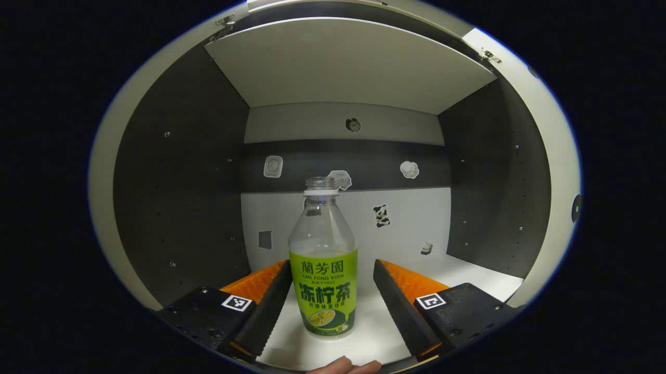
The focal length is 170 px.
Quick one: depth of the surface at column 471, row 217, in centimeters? 25.7
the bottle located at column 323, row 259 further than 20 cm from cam nope
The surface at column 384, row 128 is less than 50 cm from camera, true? yep
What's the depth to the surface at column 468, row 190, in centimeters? 27.2
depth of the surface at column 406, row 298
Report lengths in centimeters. 7.5
